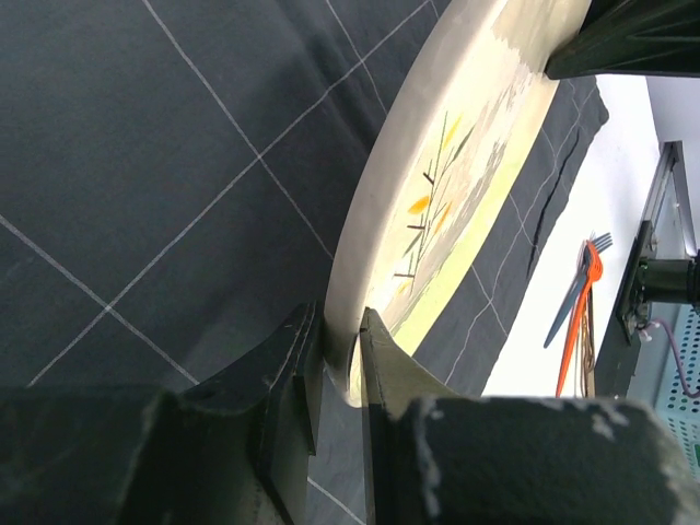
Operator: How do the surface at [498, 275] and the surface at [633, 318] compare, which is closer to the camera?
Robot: surface at [498, 275]
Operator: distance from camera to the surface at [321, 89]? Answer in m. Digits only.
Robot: 0.212
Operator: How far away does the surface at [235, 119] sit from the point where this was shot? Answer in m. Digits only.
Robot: 0.180
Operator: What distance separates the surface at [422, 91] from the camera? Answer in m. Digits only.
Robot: 0.101
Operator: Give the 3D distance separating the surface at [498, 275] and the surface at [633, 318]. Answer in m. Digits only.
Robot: 0.368
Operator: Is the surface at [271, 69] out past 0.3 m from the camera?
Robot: Nope
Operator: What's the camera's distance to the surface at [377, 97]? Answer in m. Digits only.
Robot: 0.241
